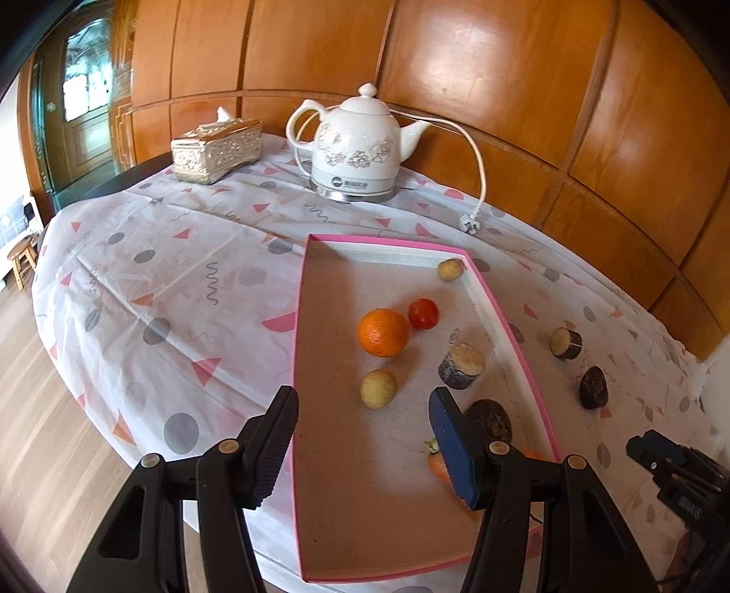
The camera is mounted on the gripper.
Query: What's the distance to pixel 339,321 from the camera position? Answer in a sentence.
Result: The distance from the camera to pixel 339,321 is 25 centimeters.
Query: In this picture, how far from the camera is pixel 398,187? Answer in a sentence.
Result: Along the camera's viewing axis, pixel 398,187 is 50 centimeters out.
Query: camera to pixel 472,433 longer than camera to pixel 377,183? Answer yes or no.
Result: no
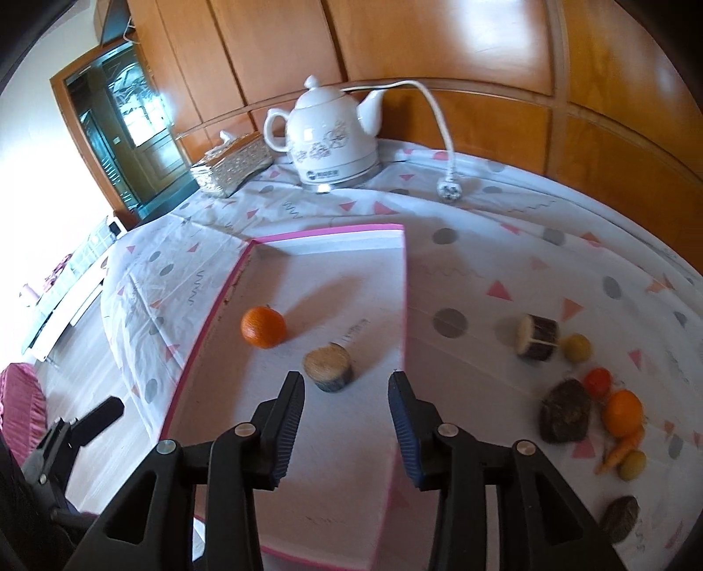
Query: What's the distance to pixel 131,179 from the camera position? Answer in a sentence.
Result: The distance from the camera to pixel 131,179 is 265 centimeters.
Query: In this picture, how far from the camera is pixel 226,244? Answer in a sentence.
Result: Along the camera's viewing axis, pixel 226,244 is 39 centimeters out.
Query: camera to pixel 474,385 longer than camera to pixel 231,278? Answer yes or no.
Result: no
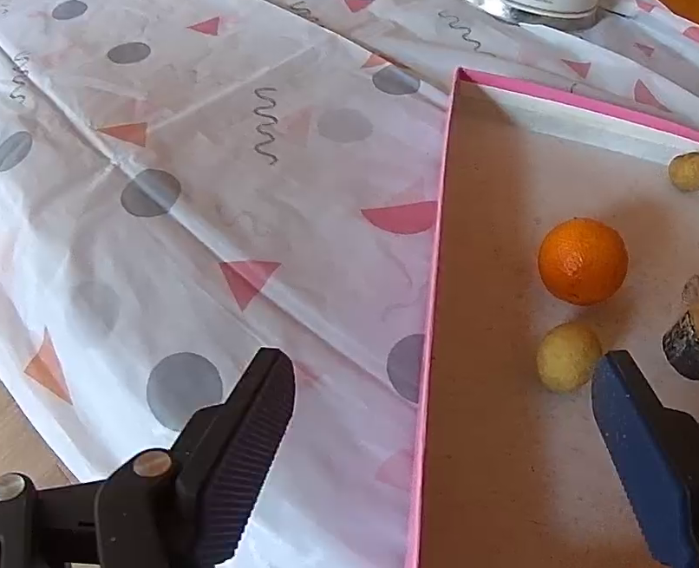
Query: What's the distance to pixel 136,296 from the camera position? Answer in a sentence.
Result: The distance from the camera to pixel 136,296 is 21 centimeters.
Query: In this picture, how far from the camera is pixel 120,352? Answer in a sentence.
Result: Along the camera's viewing axis, pixel 120,352 is 20 centimeters out.
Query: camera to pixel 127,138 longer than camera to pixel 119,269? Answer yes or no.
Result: yes
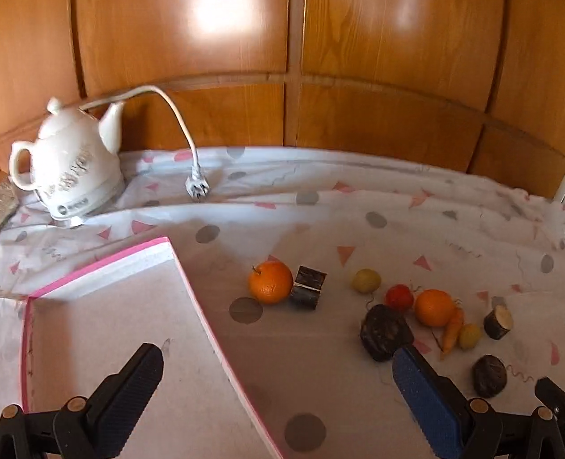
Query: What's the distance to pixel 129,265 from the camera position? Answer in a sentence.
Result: The distance from the camera to pixel 129,265 is 26 centimeters.
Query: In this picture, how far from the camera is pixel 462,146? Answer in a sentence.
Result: Along the camera's viewing axis, pixel 462,146 is 45 centimeters out.
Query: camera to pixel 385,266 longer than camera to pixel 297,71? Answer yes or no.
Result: no
